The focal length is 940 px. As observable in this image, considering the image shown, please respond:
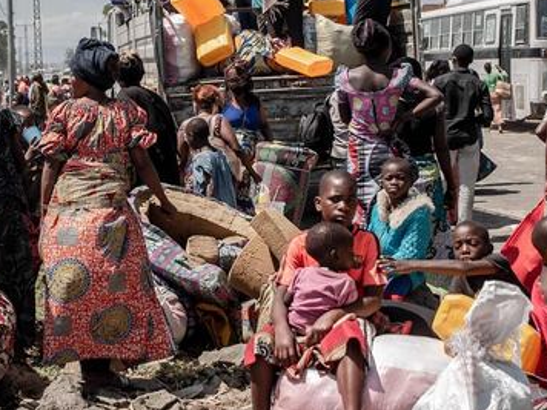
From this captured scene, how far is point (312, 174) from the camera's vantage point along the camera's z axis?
356 inches

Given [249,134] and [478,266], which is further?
[249,134]

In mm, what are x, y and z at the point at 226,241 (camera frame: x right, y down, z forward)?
(-326, 256, 6658)

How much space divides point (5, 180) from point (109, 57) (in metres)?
1.29

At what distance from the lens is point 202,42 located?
945 cm

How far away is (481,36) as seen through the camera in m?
24.8

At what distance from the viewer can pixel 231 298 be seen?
20.7 feet

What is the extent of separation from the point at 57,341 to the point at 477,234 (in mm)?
2357

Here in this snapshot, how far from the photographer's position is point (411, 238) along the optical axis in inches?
195

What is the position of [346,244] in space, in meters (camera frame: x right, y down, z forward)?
(0.32, 0.17, 4.11)

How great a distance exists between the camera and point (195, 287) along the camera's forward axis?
625 centimetres

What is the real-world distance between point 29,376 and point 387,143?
2513mm

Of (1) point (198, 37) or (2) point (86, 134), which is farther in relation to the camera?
(1) point (198, 37)

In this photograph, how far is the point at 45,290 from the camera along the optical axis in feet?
17.4

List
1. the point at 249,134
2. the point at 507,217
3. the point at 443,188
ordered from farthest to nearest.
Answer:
the point at 507,217 → the point at 249,134 → the point at 443,188

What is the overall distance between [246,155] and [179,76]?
201 cm

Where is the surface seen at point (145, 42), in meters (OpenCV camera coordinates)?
(-1.48, -1.88, 10.91)

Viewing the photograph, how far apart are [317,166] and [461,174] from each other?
135cm

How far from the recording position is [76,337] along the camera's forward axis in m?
5.30

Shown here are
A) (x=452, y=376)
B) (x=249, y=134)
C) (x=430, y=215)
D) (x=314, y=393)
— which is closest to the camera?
(x=452, y=376)

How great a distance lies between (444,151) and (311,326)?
215 centimetres

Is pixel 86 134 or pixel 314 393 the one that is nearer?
pixel 314 393

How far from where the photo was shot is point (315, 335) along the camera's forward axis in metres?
4.05
